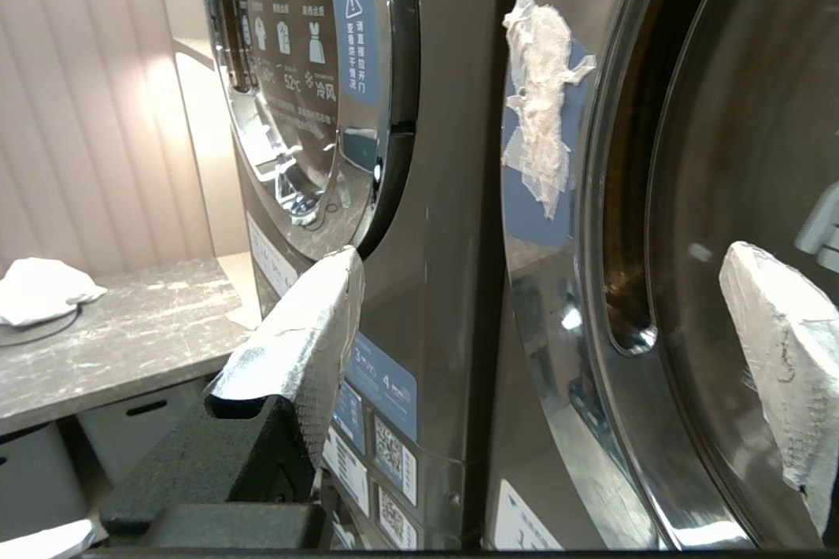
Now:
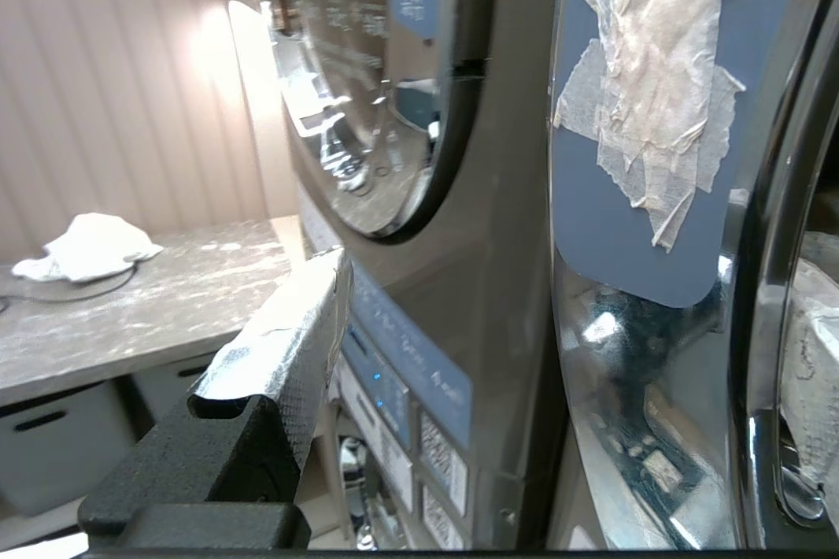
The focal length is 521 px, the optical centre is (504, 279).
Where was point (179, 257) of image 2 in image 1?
[124, 297]
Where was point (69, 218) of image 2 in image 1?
[7, 263]
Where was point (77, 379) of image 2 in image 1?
[24, 420]
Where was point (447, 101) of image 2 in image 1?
[387, 150]
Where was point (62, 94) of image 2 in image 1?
[3, 142]
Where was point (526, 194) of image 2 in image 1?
[452, 225]
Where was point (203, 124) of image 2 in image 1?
[148, 168]
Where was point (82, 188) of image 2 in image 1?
[21, 233]
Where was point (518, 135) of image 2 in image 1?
[443, 180]
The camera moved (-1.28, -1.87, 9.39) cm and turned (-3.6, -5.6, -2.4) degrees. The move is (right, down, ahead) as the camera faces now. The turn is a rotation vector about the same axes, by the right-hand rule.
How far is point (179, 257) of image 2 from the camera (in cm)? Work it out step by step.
Same point in image 1: (124, 297)
Lens distortion: small
With the camera's turn undone = (124, 297) rotated by (3.6, 5.6, 2.4) degrees = (197, 250)
Disparity in x = 197 − 179 = 18 px
Pixels from centre = 197 − 504 = -307 px
Depth = (focal length × move right − pixels from centre × move ahead) ÷ disparity = (521 × (-1.28) − (-307) × 9.39) ÷ 18 = (-666.88 − (-2882.73)) ÷ 18 = 2215.85 ÷ 18 = 123.1 cm
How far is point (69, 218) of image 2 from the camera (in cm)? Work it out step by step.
Same point in image 1: (7, 263)
Lens distortion: small
With the camera's turn undone = (7, 263) rotated by (3.6, 5.6, 2.4) degrees = (96, 215)
Disparity in x = 96 − 69 = 27 px
Pixels from centre = 96 − 504 = -408 px
Depth = (focal length × move right − pixels from centre × move ahead) ÷ disparity = (521 × (-1.28) − (-408) × 9.39) ÷ 27 = (-666.88 − (-3831.12)) ÷ 27 = 3164.24 ÷ 27 = 117.2 cm
